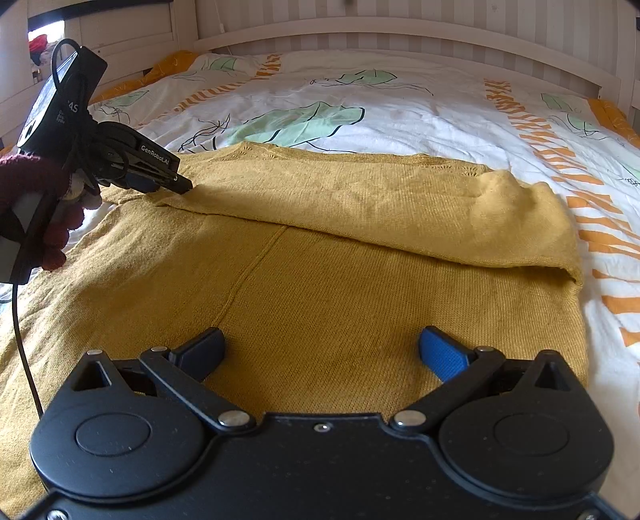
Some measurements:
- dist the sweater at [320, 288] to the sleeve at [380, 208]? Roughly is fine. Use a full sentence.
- The distance of the sweater at [320, 288] from the sleeve at [380, 208] is about 8 cm.
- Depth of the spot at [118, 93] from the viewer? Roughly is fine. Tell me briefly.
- The depth of the spot at [118, 93] is 74 cm.
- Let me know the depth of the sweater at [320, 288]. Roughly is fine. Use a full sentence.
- The sweater at [320, 288] lies at roughly 15 cm from the camera.
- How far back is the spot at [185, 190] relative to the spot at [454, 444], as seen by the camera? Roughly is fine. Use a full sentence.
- From the viewpoint, the spot at [185, 190] is farther than the spot at [454, 444] by approximately 19 cm.
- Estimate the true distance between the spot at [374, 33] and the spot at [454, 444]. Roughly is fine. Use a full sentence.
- The segment joining the spot at [374, 33] and the spot at [454, 444] has a length of 121 cm.
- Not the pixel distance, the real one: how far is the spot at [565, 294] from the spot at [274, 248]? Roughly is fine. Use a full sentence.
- The distance of the spot at [565, 294] from the spot at [274, 248] is about 18 cm.
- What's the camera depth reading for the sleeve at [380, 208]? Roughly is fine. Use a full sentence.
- In camera coordinates, the sleeve at [380, 208] has a depth of 20 cm.
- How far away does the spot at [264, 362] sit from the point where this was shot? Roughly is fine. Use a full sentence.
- The spot at [264, 362] appears at a camera distance of 12 cm.
